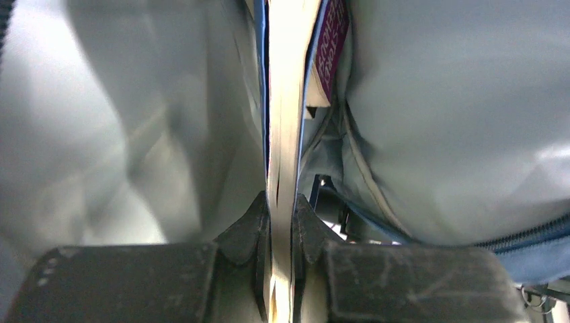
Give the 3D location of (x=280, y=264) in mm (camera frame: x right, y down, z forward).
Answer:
(-2, 41, 116)

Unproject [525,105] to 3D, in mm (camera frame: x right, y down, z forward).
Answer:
(104, -24, 124)

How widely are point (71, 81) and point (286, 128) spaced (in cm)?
11.4

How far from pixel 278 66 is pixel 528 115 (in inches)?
4.52

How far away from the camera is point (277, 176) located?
0.10 m

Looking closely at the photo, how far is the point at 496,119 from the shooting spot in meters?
0.13

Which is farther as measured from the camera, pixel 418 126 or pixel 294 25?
pixel 418 126

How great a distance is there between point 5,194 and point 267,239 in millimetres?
120

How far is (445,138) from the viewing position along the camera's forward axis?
0.483 feet

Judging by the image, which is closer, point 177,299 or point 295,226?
point 177,299

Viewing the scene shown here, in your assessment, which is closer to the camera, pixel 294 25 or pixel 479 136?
pixel 294 25

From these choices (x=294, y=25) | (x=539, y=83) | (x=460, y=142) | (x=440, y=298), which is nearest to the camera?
(x=440, y=298)

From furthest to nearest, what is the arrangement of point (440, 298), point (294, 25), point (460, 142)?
point (460, 142) > point (294, 25) > point (440, 298)

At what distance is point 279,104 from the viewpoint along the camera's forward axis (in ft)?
0.30

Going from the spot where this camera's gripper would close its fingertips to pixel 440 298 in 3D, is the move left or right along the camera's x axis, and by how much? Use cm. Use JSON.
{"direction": "right", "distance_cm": 2.0}

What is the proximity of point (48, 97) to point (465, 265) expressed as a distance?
0.17 m

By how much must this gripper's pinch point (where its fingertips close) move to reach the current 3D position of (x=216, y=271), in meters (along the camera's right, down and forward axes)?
(-0.006, -0.004, -0.111)

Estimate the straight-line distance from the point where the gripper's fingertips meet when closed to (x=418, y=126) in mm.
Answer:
83

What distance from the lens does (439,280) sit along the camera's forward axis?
32mm

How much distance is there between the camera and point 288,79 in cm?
8.8

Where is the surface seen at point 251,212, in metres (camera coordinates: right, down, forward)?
(-0.013, 0.019, 0.110)

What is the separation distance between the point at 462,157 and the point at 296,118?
0.333 feet

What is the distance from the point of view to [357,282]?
0.104 ft

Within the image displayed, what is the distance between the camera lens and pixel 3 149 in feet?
0.40

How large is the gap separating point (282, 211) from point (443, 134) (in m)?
0.10

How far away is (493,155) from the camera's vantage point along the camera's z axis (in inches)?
5.40
